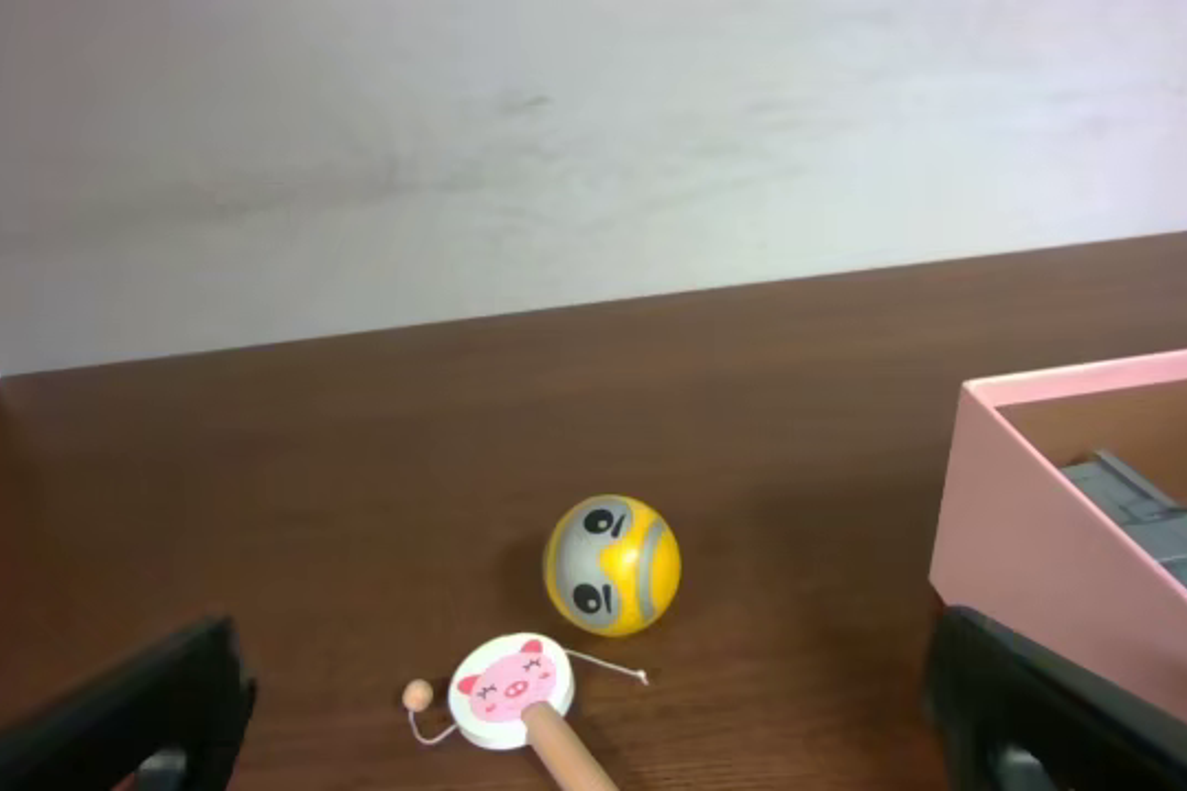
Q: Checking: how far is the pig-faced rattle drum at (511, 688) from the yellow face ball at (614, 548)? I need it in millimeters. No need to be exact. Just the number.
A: 69
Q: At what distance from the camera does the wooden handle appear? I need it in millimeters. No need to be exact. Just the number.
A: 256
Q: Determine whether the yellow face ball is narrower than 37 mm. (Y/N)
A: N
